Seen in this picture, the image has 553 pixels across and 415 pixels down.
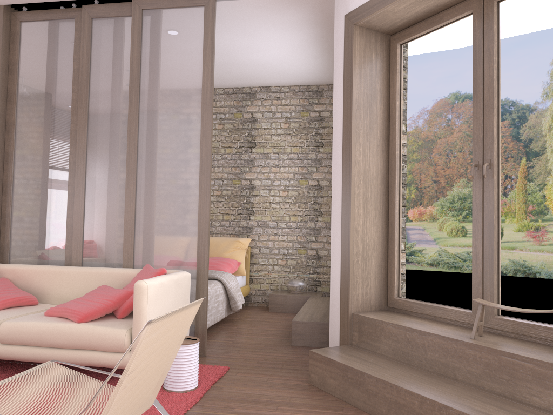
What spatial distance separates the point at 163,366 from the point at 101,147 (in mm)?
2780

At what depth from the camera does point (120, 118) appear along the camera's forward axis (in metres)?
4.47

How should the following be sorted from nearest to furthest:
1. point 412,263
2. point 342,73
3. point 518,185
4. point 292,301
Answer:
point 518,185
point 412,263
point 342,73
point 292,301

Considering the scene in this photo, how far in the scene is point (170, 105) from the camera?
433 cm

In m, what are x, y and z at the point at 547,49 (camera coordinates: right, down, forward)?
(1.61, -0.94, 2.85)

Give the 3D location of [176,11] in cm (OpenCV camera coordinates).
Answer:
(-91, -179, 437)

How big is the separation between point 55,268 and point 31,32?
7.82ft

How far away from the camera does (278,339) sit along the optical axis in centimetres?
487

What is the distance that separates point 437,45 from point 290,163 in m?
3.60

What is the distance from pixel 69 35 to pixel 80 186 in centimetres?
149

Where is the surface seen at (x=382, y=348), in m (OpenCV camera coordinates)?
(0.75, 1.01, 3.42)

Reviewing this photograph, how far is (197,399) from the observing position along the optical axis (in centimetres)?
309

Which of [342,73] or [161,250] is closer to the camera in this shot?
[342,73]

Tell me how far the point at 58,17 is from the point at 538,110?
4305 millimetres

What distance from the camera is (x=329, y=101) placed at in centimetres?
694

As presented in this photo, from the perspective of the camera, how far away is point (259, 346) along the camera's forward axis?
458cm

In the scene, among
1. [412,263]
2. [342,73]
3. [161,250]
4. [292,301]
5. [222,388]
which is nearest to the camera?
[222,388]

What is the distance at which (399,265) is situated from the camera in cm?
381

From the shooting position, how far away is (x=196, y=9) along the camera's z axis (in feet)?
14.2

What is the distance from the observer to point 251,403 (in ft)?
10.1

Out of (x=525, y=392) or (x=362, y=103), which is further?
(x=362, y=103)

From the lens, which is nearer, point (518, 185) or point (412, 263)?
point (518, 185)

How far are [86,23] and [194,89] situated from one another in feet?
4.27
